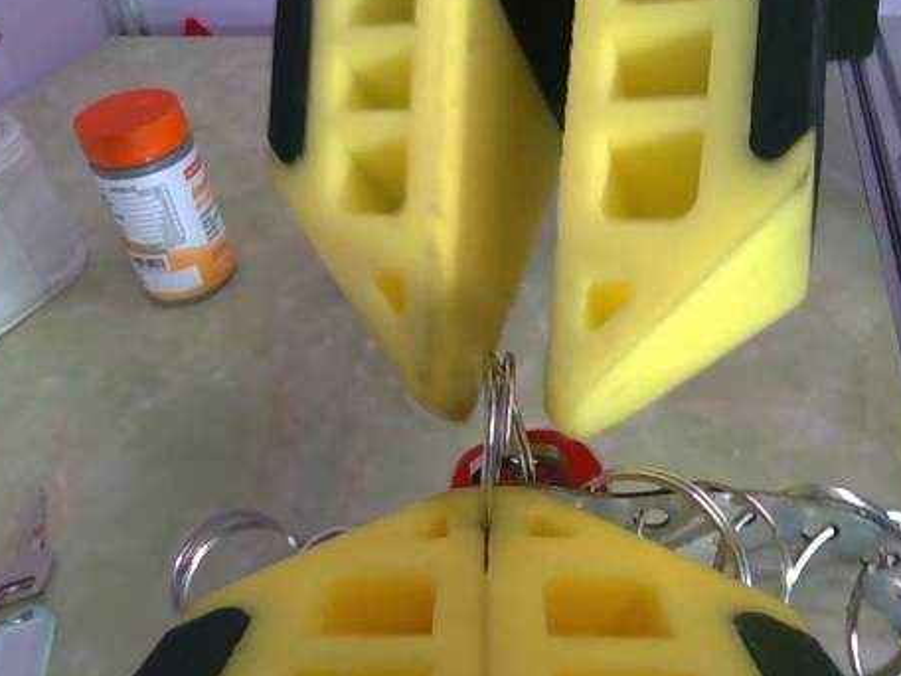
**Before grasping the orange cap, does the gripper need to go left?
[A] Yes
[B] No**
[A]

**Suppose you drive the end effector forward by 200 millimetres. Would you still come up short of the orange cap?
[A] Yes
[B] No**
[A]

